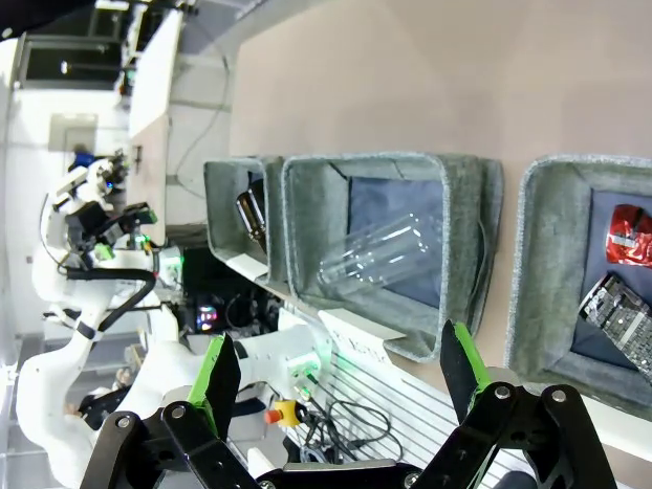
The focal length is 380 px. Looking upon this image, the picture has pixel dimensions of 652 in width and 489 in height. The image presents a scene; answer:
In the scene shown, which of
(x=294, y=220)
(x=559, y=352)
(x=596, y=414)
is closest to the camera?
(x=596, y=414)

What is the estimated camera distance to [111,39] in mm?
4373

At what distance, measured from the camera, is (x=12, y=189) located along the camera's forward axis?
13.702ft

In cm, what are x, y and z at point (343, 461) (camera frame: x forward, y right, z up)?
(86.2, 4.4, -54.8)

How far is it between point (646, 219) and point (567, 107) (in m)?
0.15

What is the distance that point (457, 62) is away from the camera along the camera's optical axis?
0.43 meters

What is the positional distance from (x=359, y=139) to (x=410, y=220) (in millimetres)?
166

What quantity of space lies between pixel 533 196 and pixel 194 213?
8.091 feet

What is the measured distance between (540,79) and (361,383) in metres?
0.70

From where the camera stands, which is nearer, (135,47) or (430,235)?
(430,235)

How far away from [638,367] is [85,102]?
6.08 meters

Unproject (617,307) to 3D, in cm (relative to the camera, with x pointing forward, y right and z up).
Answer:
(26.8, 26.0, -5.5)

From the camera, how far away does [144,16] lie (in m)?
3.40

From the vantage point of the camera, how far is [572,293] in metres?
0.32

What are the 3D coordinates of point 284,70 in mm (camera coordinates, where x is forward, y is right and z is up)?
(747, -87, 366)

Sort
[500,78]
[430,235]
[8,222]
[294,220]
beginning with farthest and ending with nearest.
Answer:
[8,222] > [294,220] > [430,235] > [500,78]

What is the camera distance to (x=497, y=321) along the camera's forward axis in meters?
0.41

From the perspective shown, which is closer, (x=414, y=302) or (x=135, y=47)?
(x=414, y=302)

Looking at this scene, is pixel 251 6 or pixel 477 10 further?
pixel 251 6

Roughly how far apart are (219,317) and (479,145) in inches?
84.85

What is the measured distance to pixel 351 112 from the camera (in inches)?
23.34

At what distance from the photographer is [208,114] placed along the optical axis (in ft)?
7.83

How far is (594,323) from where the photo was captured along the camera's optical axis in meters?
0.31
